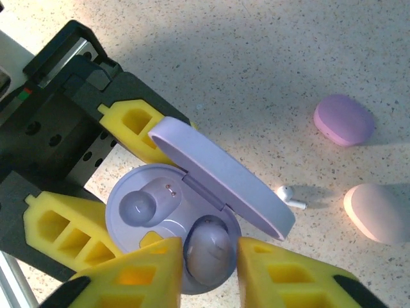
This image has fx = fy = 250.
Q: Is the shut white case at (378, 211) rightward of where the gripper currently is?
A: yep
Q: How far left or right of the fingertips is the small white earbud at (290, 196)?
A: 8.5cm to the right
Q: Euclidean distance, fingertips → the shut purple case at (344, 119)?
A: 22.3cm
